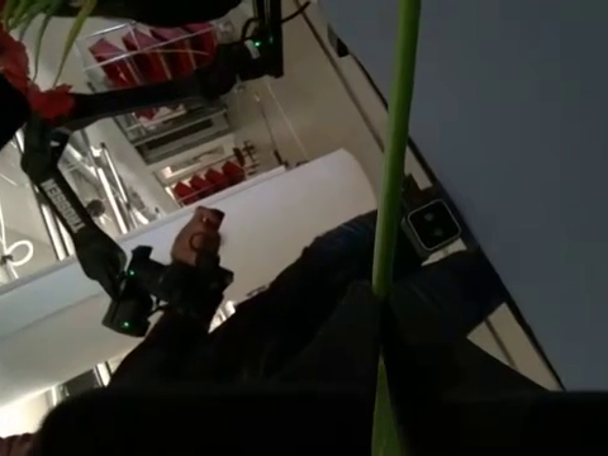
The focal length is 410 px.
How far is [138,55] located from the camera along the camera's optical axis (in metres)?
4.450

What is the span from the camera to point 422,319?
8.1cm

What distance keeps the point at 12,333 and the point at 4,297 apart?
0.767 ft

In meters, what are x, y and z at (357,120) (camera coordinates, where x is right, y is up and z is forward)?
(0.335, 0.659, 2.534)

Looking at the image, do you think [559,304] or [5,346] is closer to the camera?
[559,304]

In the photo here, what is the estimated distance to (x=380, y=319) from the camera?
8.4cm

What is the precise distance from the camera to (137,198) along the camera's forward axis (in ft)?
17.953

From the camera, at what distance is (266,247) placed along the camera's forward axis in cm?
268.7

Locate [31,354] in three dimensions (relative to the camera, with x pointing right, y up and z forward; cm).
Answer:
(-153.3, -71.1, 245.0)

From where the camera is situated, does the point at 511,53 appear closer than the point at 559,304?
Yes

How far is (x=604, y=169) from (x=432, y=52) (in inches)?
6.65

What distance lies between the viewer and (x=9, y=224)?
3.989m

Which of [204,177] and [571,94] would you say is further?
[204,177]

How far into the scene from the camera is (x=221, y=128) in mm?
5545

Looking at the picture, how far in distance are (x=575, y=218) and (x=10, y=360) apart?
2.917 m

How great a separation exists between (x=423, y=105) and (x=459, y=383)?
1.192 ft

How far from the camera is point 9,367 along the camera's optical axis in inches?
95.82
